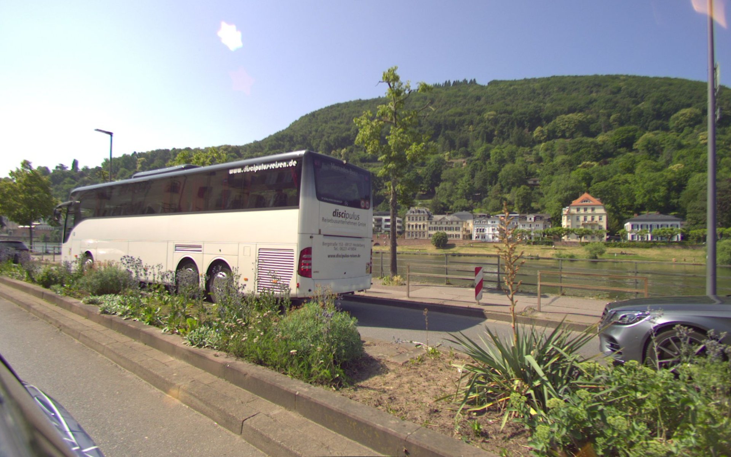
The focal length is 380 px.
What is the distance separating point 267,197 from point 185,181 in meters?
3.03

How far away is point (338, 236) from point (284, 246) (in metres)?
1.12

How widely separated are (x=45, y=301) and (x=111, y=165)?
15.3 metres

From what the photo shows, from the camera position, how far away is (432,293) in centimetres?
1166

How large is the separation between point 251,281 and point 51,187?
3604cm

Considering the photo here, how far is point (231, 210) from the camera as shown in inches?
353

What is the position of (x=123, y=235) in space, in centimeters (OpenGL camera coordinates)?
(-724, -25, -1167)

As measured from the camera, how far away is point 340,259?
787 centimetres

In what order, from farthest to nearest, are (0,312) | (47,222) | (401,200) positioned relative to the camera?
(47,222), (401,200), (0,312)

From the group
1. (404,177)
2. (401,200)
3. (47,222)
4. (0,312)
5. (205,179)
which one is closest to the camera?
(0,312)

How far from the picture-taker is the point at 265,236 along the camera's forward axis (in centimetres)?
802

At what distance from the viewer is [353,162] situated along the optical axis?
27.5 ft

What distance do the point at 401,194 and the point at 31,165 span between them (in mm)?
36659

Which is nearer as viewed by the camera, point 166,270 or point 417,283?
point 166,270

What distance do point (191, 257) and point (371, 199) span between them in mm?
4763

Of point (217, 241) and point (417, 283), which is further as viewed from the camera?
point (417, 283)

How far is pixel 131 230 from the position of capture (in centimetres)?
1140

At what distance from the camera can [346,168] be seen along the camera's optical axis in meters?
8.29

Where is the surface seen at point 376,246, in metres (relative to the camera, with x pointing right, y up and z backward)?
(0.39, -0.44, -9.04)

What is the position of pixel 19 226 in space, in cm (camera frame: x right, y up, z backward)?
(-2922, 6, -3262)

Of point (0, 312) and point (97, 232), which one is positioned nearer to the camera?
point (0, 312)

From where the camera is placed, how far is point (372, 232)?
8917 mm

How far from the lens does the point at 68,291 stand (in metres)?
9.20
